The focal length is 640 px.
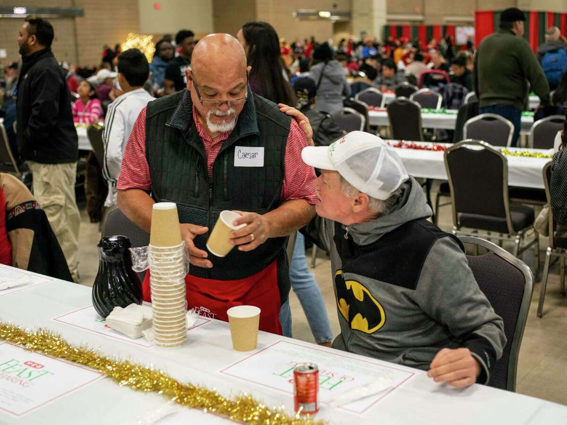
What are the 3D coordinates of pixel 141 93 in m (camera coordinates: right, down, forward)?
(-0.80, -0.67, 3.62)

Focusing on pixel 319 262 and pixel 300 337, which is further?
pixel 319 262

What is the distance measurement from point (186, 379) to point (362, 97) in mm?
7810

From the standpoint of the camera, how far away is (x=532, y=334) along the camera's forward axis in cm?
340

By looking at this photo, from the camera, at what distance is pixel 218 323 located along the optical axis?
1.76m

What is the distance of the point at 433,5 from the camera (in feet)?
80.9

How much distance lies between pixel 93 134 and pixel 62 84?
1.05 metres

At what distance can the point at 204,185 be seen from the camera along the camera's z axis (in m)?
1.94

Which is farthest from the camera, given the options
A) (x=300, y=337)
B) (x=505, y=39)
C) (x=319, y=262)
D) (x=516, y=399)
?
(x=505, y=39)

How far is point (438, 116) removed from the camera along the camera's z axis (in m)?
7.10

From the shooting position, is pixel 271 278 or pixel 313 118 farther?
pixel 313 118

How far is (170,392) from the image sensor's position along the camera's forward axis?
1.34m

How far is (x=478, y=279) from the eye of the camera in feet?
5.91

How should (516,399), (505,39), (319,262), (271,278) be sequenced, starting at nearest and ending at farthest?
1. (516,399)
2. (271,278)
3. (319,262)
4. (505,39)

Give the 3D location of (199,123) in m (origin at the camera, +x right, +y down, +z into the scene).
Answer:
(-0.26, -0.27, 1.97)

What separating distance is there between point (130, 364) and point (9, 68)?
1372 cm

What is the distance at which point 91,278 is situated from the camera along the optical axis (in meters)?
4.51

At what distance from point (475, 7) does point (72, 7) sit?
16.3 meters

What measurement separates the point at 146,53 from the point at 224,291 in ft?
50.0

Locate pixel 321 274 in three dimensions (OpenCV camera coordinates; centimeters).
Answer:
(26, 43, 449)

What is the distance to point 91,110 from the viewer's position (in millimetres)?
7277

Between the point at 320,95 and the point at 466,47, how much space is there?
1467 cm
